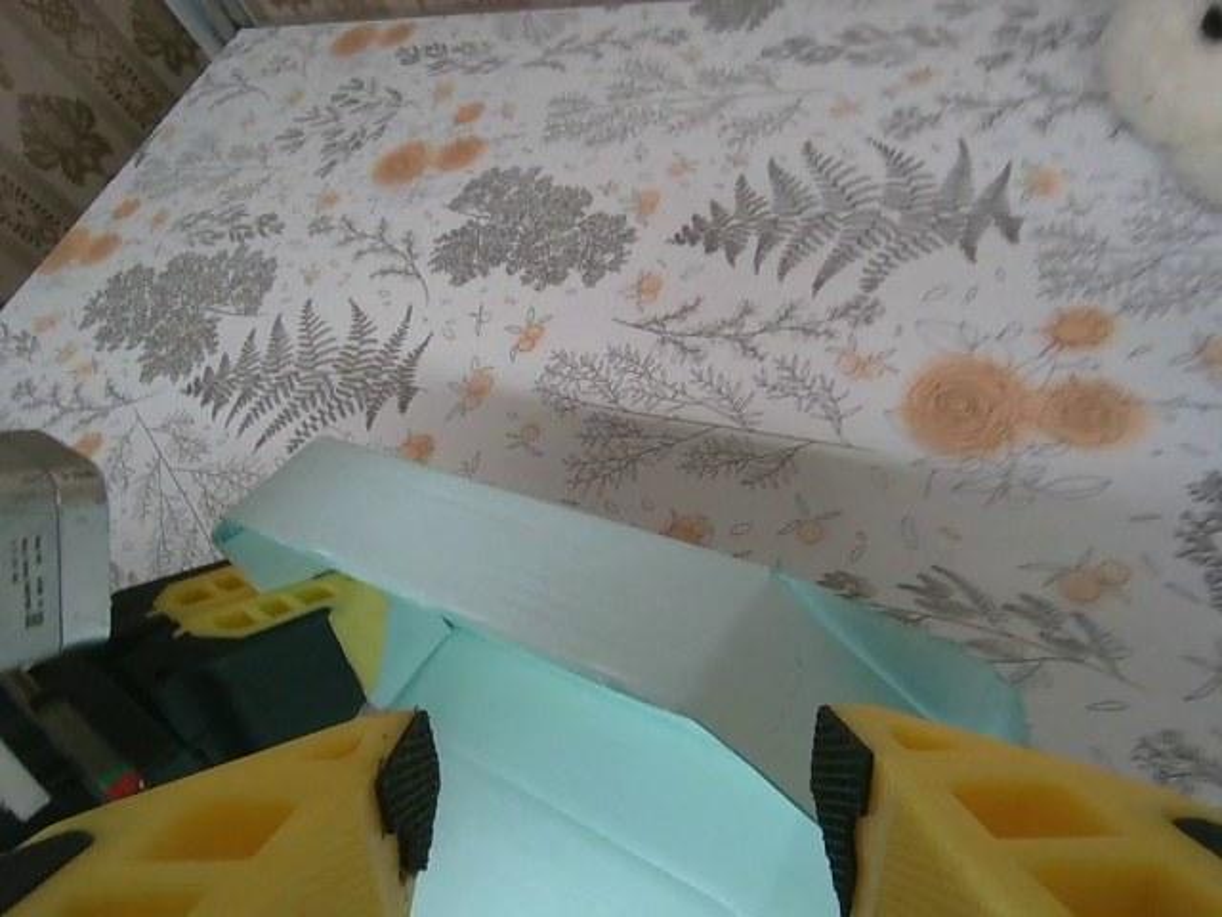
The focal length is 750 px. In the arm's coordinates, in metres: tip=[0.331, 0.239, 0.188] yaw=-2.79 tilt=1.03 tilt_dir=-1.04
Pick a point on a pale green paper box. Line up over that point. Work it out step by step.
Pale green paper box: at (621, 682)
Where the gripper would land: (774, 846)
Error right in the picture ≈ -0.011 m
Error up in the picture ≈ 0.018 m
Picture right, in the arm's axes = (cos(yaw), sin(yaw)) = (cos(-2.79), sin(-2.79)) = (-0.939, -0.344)
Picture up, in the arm's axes = (-sin(yaw), cos(yaw)) = (0.344, -0.939)
Move = error right × picture right + error up × picture up = -0.011 × (-0.939, -0.344) + 0.018 × (0.344, -0.939) = (0.017, -0.013) m
New position = tip + move = (0.331, 0.239) + (0.017, -0.013) = (0.348, 0.226) m
Distance to move = √(0.017² + (-0.013)²) = 0.021 m
Already lined up (within 0.02 m)? 0.021 ≥ 0.02, so no
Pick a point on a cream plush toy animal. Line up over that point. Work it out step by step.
Cream plush toy animal: at (1159, 46)
Where the gripper would land: (774, 846)
Error right in the picture ≈ 0.185 m
Error up in the picture ≈ 0.262 m
Picture right, in the arm's axes = (cos(yaw), sin(yaw)) = (cos(-2.79), sin(-2.79)) = (-0.939, -0.344)
Picture up, in the arm's axes = (-sin(yaw), cos(yaw)) = (0.344, -0.939)
Move = error right × picture right + error up × picture up = 0.185 × (-0.939, -0.344) + 0.262 × (0.344, -0.939) = (-0.084, -0.310) m
New position = tip + move = (0.331, 0.239) + (-0.084, -0.310) = (0.247, -0.071) m
Distance to move = √((-0.084)² + (-0.310)²) = 0.321 m
Already lined up (within 0.02 m)? 0.321 ≥ 0.02, so no
